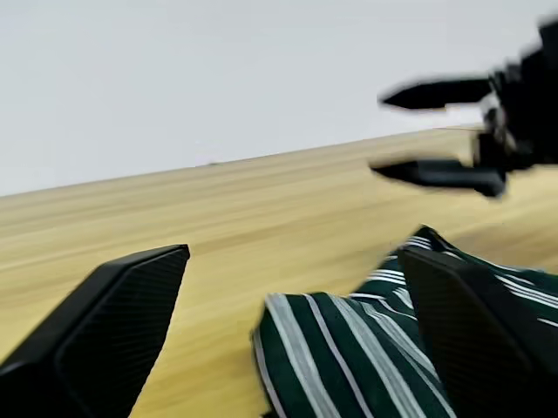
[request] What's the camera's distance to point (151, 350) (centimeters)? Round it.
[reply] 7
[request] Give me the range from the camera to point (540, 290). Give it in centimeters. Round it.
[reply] 22
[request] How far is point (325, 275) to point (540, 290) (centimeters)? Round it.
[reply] 18
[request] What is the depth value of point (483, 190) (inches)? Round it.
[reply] 8
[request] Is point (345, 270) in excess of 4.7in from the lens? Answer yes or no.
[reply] Yes
